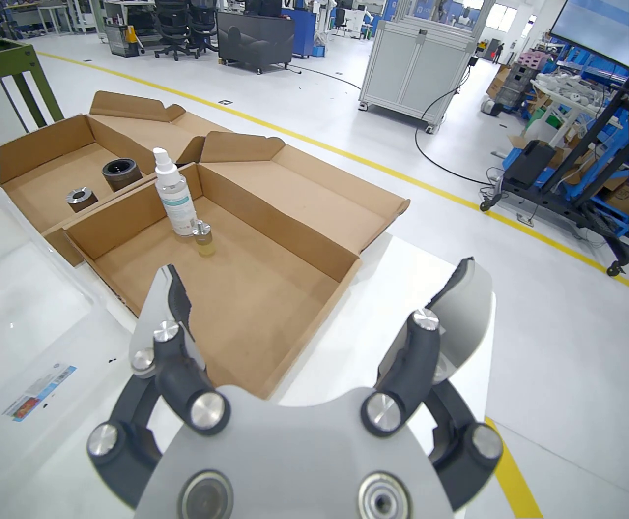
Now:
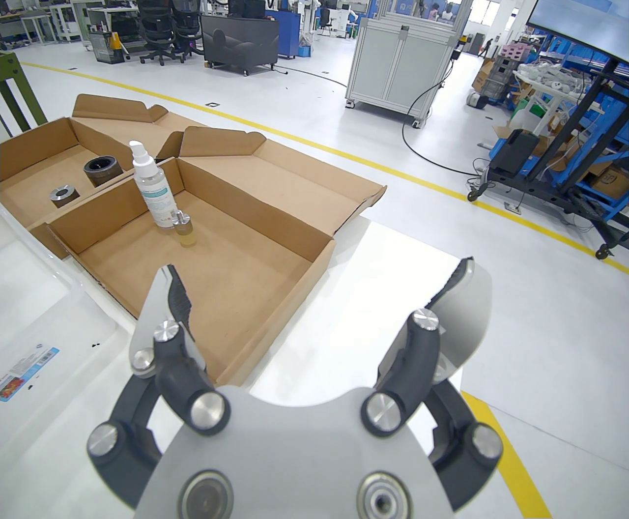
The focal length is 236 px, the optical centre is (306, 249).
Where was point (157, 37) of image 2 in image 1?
[172, 32]
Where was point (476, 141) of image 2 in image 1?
[490, 149]
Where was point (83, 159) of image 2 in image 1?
[100, 158]
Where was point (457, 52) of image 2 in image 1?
[474, 58]
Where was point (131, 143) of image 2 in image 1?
[155, 150]
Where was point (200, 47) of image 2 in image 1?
[215, 43]
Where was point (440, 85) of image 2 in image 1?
[456, 91]
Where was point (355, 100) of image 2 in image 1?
[368, 103]
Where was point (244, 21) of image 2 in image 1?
[260, 19]
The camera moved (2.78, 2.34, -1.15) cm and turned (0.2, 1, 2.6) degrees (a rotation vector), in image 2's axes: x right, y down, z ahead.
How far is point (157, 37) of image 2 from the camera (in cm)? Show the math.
Match in image 1: (172, 32)
Lens distortion: too large to triangulate
Depth ≈ 311.4 cm
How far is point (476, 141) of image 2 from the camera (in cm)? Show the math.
Match in image 1: (490, 149)
Lens distortion: too large to triangulate
Depth ≈ 250.8 cm
